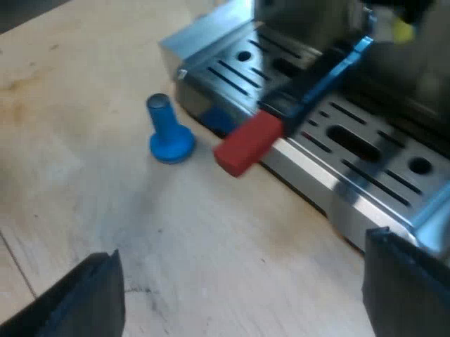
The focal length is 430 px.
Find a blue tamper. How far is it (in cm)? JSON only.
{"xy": [169, 133], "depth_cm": 44.9}
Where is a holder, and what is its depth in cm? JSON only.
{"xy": [247, 142], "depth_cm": 27.1}
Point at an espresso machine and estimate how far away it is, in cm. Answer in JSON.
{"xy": [365, 175], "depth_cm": 36.4}
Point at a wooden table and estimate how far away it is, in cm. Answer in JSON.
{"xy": [84, 84], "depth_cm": 57.2}
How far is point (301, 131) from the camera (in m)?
0.403
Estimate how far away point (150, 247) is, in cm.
40.9
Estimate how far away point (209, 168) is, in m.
0.461
